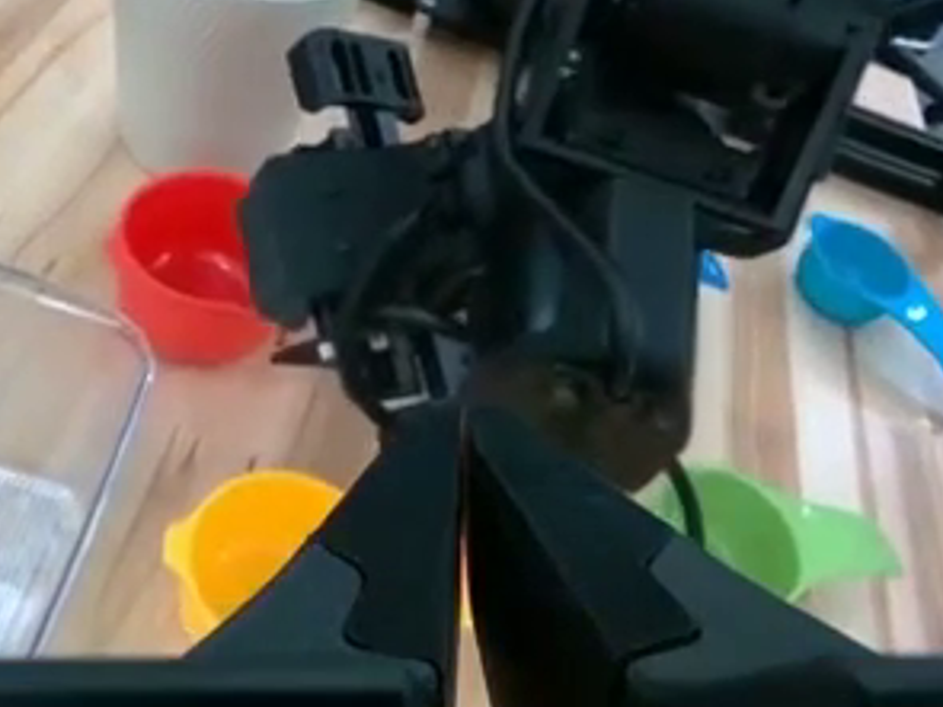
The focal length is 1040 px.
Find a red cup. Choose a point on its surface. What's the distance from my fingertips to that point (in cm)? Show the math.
Where the fingertips would meet: pixel (457, 454), depth ≈ 11.0 cm
Red cup: pixel (177, 244), depth ≈ 51.5 cm
Ahead = object depth - fingertip depth = 51.5 - 11.0 = 40.5 cm
Right of the fingertips ≈ -10.1 cm
Down from the fingertips ≈ -3.3 cm
Distance = √(ahead² + right² + down²) = √(40.5² + (-10.1)² + (-3.3)²) = 41.9 cm
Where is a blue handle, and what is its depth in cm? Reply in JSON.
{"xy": [922, 321], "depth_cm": 61.8}
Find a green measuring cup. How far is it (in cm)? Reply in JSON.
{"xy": [794, 545], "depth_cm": 46.3}
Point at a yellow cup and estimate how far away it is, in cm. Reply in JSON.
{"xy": [263, 513], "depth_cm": 40.8}
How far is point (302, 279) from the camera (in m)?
0.32
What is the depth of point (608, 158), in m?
0.28
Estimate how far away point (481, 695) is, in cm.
41.7
